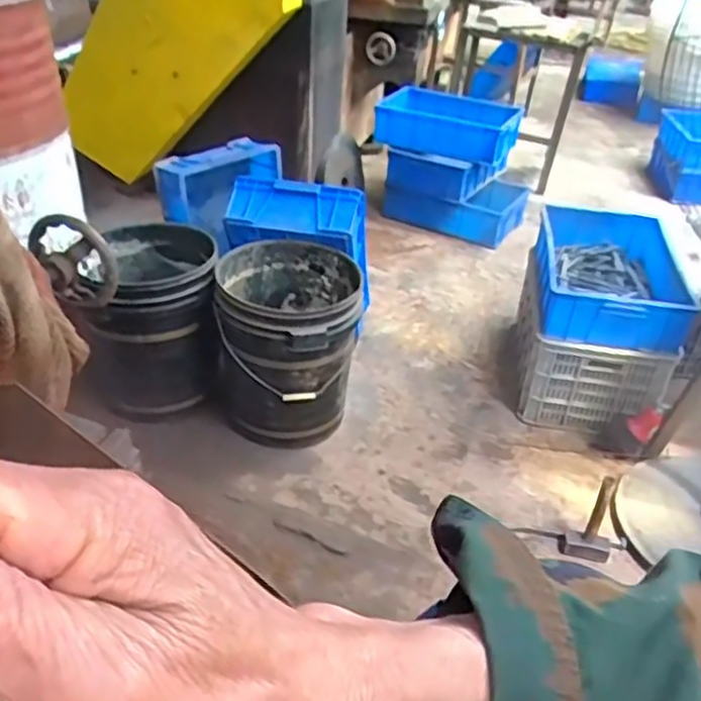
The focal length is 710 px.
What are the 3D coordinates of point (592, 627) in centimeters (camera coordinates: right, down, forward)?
(8.2, 9.4, 23.8)

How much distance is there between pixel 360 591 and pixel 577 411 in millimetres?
884

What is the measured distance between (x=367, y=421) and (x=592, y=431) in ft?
2.164

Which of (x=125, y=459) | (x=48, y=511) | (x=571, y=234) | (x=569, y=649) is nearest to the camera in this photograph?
(x=48, y=511)

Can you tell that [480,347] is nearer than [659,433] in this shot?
No

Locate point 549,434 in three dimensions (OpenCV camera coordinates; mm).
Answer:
(582, 246, 2061)

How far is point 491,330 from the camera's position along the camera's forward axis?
2467 millimetres

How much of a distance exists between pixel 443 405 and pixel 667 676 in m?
1.931

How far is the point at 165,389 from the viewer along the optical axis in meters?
1.975

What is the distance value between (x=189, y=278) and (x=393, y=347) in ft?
2.752

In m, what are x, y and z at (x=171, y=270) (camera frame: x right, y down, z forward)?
(-0.551, -0.247, 2.172)

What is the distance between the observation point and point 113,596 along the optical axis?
15.1cm

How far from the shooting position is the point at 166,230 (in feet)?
6.654

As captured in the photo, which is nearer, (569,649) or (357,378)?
(569,649)

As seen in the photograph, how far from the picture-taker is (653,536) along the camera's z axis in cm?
164.9

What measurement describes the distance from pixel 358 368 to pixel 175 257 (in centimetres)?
69.0

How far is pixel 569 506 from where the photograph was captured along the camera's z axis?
1794mm

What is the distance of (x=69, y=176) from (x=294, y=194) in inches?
24.50

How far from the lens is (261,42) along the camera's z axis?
2.599m

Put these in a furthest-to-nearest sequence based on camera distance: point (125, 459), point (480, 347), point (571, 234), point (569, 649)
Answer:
point (480, 347)
point (571, 234)
point (125, 459)
point (569, 649)

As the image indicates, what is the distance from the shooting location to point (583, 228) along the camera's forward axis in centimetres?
213.8

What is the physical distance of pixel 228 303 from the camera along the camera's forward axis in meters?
1.697

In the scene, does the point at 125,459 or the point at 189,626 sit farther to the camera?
the point at 125,459
